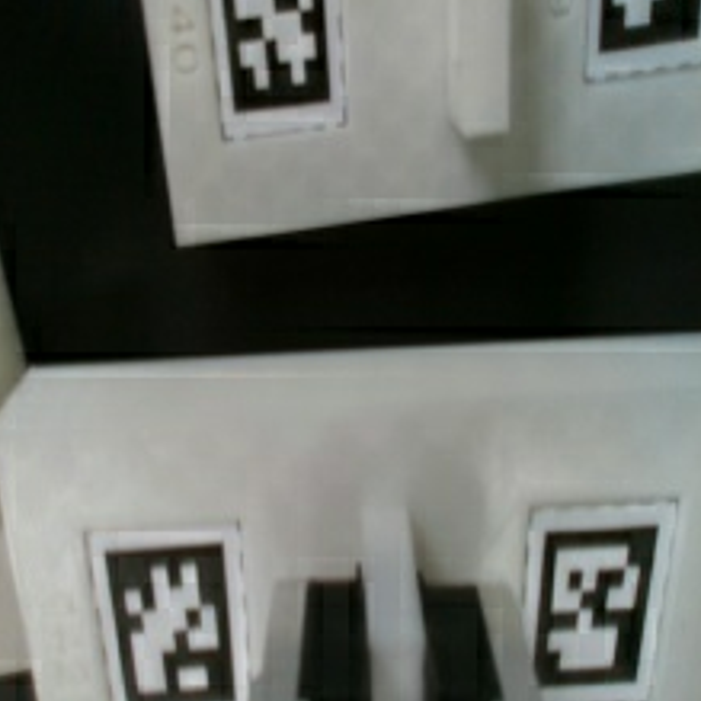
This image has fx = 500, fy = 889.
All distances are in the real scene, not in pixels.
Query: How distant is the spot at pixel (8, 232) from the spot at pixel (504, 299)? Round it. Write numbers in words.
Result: five inches
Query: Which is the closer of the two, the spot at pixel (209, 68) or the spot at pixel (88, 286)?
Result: the spot at pixel (209, 68)
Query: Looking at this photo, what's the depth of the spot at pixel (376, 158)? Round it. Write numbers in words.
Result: four inches
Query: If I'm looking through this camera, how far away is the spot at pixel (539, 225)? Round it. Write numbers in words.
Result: five inches
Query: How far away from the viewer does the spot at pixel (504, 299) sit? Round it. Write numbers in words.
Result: five inches
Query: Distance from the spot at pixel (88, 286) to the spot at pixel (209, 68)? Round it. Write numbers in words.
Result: two inches
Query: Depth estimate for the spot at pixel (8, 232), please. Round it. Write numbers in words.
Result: five inches
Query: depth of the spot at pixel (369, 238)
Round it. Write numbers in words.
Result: five inches
